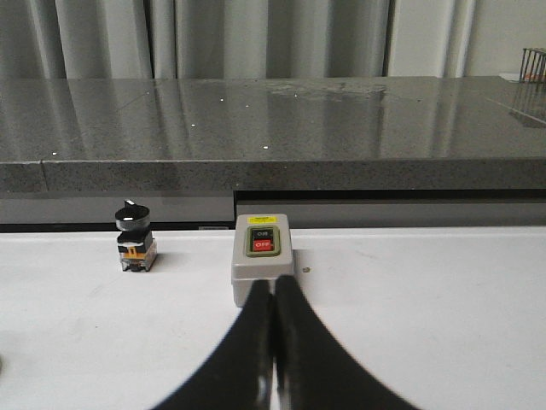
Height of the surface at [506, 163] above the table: 92mm
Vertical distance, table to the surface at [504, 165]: 89mm
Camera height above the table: 265mm
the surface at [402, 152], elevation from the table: 96mm
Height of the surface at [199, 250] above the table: 0mm
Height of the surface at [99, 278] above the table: 0mm
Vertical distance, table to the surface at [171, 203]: 35mm
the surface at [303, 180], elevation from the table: 70mm
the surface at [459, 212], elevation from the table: 19mm
